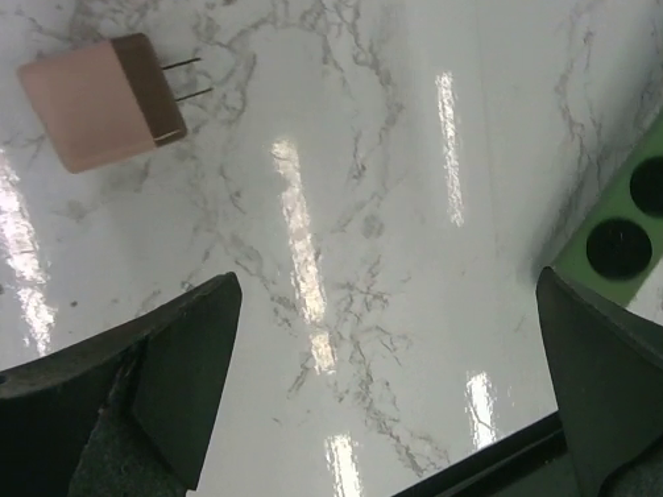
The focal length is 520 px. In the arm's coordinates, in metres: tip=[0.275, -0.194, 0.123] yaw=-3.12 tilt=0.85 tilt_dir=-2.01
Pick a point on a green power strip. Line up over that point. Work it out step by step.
Green power strip: at (653, 197)
Where the gripper would land: (281, 228)
Gap right in the picture ≈ 0.223 m
Gap up in the picture ≈ 0.008 m
Picture right, in the arm's axes = (cos(yaw), sin(yaw)) = (cos(-3.12), sin(-3.12)) = (-1.000, -0.022)
Picture up, in the arm's axes = (-sin(yaw), cos(yaw)) = (0.022, -1.000)
Move = gap right × picture right + gap up × picture up = 0.223 × (-1.000, -0.022) + 0.008 × (0.022, -1.000) = (-0.223, -0.013) m
Goal = tip + move = (0.275, -0.194) + (-0.223, -0.013) = (0.052, -0.207) m
Distance to move = √((-0.223)² + (-0.013)²) = 0.223 m
Lined up already (within 0.02 m)? 0.223 ≥ 0.02, so no
